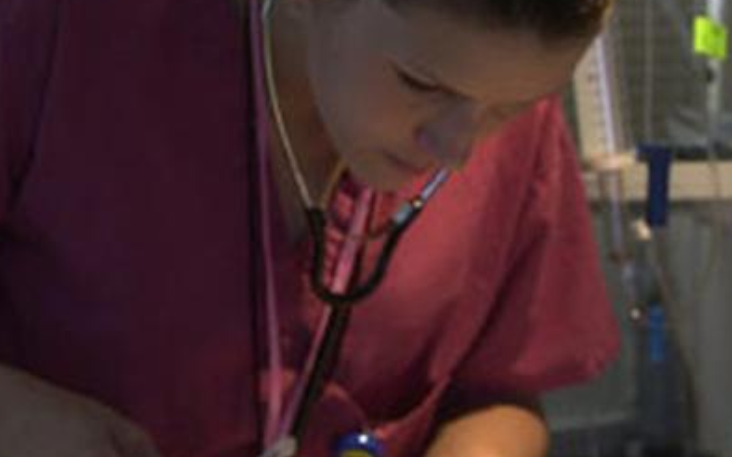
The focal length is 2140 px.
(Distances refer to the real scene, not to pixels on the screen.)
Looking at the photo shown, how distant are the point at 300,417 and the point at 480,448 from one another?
19cm

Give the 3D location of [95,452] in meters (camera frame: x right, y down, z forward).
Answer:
(-0.18, 0.15, 1.46)

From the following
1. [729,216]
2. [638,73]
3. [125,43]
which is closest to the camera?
[125,43]

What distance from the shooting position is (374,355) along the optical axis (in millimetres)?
1799

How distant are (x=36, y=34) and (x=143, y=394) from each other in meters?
0.30

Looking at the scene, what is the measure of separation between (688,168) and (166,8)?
2.87 ft

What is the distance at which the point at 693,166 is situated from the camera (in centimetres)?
243

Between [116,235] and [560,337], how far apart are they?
0.44 m

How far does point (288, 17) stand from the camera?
5.61 feet

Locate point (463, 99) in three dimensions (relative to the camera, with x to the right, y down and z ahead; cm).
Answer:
(7, -9, 148)

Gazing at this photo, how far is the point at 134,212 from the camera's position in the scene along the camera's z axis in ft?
5.72

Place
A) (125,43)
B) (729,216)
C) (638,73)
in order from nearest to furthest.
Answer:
(125,43) < (729,216) < (638,73)

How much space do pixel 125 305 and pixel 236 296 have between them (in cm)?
9

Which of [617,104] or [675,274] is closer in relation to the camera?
[617,104]

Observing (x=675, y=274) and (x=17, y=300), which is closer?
(x=17, y=300)

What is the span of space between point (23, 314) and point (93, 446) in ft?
1.07

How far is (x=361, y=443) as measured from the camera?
67.7 inches

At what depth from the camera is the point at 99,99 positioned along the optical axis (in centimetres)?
173

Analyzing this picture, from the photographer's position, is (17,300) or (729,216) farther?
(729,216)

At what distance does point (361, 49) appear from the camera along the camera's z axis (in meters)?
1.50

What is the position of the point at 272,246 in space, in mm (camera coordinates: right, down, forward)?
(-77, 15, 1759)

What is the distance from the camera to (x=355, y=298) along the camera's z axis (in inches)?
66.9

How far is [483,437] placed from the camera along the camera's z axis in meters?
1.85
